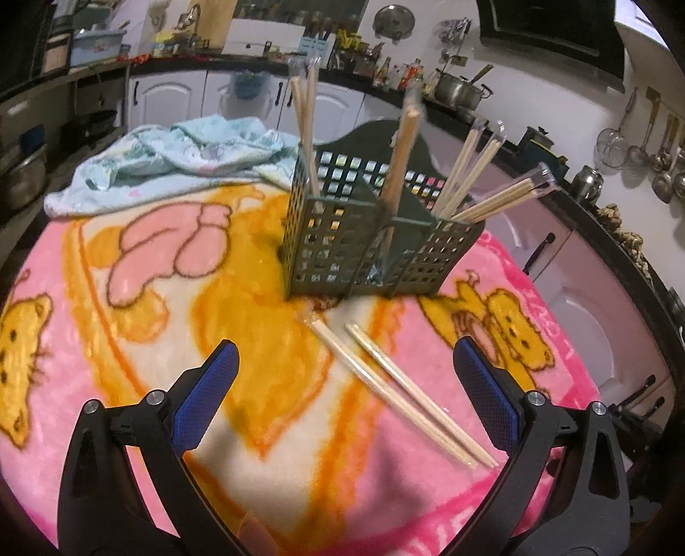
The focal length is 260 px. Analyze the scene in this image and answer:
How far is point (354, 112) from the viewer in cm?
122.5

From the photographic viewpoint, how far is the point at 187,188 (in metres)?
0.305

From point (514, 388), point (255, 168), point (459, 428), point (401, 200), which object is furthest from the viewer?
point (255, 168)

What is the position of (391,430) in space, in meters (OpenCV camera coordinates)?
(0.037, 0.120, 0.170)

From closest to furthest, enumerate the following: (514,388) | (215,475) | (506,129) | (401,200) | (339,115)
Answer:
1. (514,388)
2. (215,475)
3. (401,200)
4. (506,129)
5. (339,115)

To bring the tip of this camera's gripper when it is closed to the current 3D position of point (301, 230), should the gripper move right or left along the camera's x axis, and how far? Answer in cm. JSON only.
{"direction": "left", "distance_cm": 3.0}

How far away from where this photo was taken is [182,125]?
0.369 m

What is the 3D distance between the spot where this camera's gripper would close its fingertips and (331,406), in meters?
0.078

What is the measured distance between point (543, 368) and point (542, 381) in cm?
2.6

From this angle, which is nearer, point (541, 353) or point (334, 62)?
point (541, 353)

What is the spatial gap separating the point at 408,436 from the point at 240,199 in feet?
1.096

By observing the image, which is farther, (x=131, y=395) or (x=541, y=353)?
(x=541, y=353)

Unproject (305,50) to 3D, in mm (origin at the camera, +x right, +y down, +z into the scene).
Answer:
(-245, -1450, 1263)

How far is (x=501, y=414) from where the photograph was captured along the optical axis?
6.6 centimetres

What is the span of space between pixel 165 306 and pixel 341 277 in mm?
162

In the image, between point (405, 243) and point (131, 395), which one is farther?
point (405, 243)

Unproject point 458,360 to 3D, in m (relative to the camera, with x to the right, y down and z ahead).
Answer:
(0.052, 0.039, 0.105)

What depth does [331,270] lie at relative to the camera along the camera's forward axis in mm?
230

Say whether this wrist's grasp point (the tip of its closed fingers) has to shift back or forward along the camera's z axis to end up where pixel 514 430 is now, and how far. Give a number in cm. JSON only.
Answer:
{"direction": "back", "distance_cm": 7.3}

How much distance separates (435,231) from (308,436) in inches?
7.62

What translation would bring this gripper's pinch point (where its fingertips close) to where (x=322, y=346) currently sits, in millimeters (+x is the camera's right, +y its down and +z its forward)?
(-16, 26, 79)

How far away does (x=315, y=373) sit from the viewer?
0.627 feet

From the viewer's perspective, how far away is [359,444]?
0.158 meters

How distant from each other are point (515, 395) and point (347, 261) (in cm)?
17.5

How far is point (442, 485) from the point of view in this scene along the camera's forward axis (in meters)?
0.141

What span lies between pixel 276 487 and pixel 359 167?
26.7 centimetres

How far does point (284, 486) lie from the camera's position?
0.123 meters
